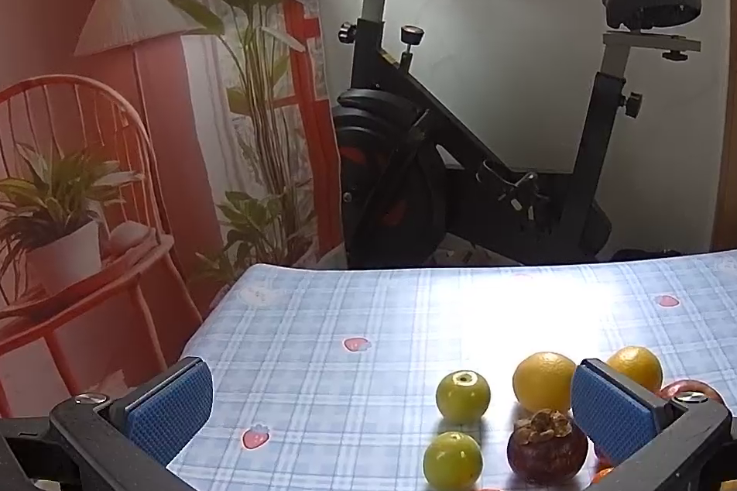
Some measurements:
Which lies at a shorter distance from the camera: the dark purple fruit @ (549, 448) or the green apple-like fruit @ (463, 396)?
the dark purple fruit
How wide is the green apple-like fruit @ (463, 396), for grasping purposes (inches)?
1.8 inches
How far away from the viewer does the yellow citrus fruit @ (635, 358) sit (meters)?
0.445 meters
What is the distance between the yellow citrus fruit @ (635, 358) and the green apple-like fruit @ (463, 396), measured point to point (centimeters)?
14.8 centimeters
